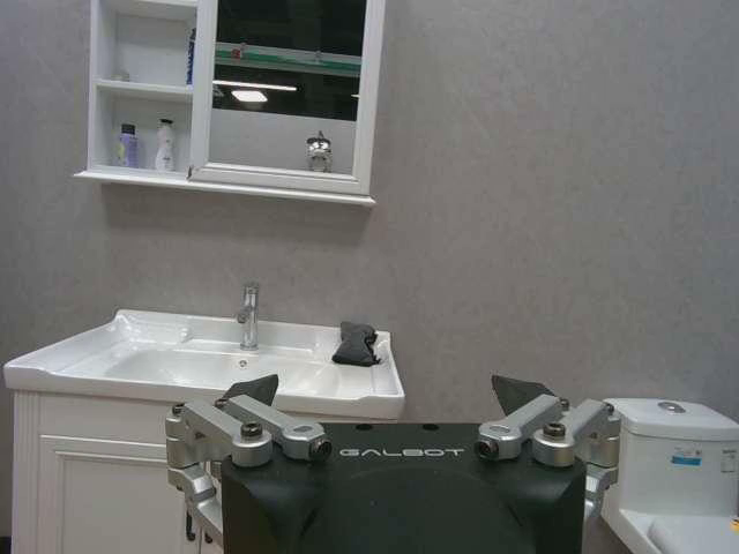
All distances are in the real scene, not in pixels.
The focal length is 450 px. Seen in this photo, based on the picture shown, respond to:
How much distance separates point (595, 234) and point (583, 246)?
0.05 metres

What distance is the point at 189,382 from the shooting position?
1.19 meters

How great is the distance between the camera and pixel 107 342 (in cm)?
117.0

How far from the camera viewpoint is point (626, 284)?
4.375 feet

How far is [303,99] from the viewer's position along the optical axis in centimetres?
117.9

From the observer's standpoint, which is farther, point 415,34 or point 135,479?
point 415,34

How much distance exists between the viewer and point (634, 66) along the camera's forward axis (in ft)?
4.13

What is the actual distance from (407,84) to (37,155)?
3.500ft

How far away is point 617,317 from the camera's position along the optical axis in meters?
1.34

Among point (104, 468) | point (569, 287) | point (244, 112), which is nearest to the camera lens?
point (104, 468)

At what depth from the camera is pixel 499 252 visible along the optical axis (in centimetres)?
131.8

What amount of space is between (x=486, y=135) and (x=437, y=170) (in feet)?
0.57

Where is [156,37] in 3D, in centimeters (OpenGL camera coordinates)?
(-56.1, 66.9, -121.7)

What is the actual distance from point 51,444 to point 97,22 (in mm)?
1025

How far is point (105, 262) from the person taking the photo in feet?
4.27

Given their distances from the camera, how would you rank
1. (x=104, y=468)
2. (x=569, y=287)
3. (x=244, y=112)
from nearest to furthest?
(x=104, y=468) < (x=244, y=112) < (x=569, y=287)

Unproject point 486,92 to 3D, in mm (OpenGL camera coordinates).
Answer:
(357, 534, -1262)

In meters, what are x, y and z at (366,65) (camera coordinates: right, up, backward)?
(0.014, 0.555, -1.145)

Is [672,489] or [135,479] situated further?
[672,489]

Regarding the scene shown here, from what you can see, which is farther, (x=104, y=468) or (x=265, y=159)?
(x=265, y=159)

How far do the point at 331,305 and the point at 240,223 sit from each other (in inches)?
13.99

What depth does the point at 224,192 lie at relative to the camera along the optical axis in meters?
1.17

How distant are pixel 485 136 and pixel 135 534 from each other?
1304mm
